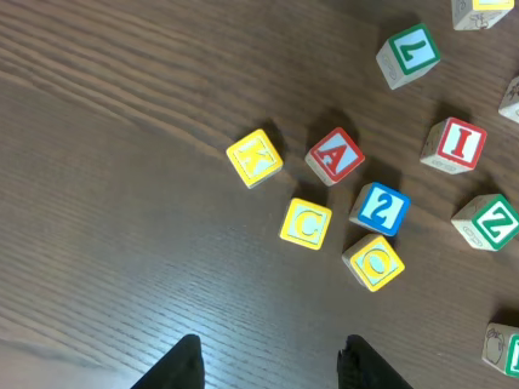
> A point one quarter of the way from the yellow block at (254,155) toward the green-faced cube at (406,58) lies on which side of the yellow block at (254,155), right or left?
right
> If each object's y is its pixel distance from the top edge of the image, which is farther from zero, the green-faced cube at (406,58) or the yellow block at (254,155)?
the yellow block
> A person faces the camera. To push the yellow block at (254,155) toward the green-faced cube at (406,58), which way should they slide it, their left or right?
left
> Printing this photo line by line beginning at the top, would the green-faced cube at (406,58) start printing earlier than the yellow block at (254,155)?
yes
